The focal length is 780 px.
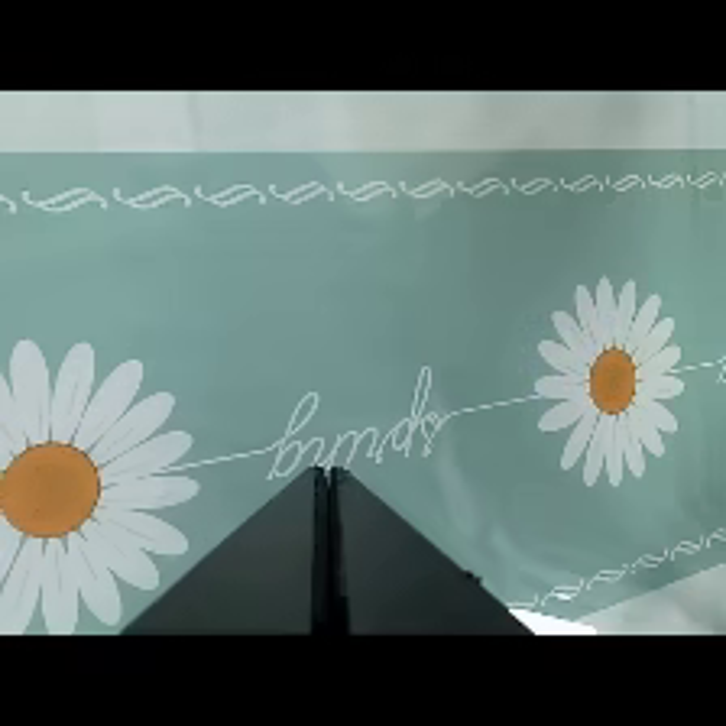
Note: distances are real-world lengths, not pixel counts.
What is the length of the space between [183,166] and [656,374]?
0.309 m

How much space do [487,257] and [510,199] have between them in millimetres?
35

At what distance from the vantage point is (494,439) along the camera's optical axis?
0.416 meters

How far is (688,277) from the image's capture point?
0.486 meters

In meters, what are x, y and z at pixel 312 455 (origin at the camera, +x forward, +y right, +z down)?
(0.365, -0.012, 0.037)

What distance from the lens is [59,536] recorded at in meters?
0.311

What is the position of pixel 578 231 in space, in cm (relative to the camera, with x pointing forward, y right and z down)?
(44.2, 13.6, -8.2)

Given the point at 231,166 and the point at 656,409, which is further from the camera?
the point at 656,409

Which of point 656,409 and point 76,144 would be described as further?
point 656,409

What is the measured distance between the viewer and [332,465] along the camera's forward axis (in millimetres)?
370

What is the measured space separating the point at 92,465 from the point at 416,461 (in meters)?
0.159

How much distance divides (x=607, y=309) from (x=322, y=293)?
186 mm

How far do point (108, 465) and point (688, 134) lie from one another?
39.8 centimetres

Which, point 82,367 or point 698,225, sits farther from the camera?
point 698,225

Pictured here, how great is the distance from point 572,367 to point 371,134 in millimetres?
174

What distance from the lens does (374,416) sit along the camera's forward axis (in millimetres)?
380

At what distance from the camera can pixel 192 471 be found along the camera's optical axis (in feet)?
1.106

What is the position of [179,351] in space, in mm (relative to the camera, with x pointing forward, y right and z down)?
(334, -68, -10)

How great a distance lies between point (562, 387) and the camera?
0.438 m

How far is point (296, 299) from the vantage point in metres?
0.360

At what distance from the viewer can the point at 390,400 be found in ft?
1.261
